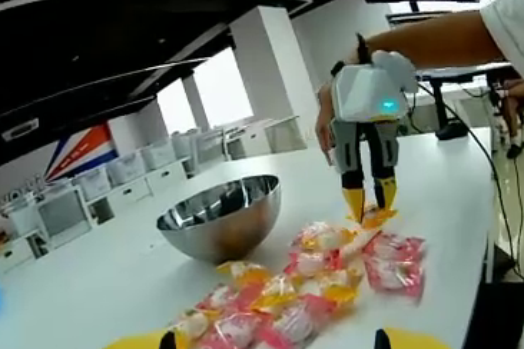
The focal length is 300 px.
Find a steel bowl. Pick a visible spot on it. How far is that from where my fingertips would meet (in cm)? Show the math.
Where the fingertips would meet: at (267, 305), depth ≈ 12.4 cm
Steel bowl: at (225, 220), depth ≈ 36.4 cm
Ahead = object depth - fingertip depth = 36.4 - 12.4 = 24.0 cm
Right of the fingertips ≈ -5.6 cm
Down from the fingertips ≈ -1.2 cm
Distance = √(ahead² + right² + down²) = √(24.0² + (-5.6)² + (-1.2)²) = 24.7 cm
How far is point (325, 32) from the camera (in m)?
4.685
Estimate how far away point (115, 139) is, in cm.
576.2
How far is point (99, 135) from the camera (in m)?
5.820
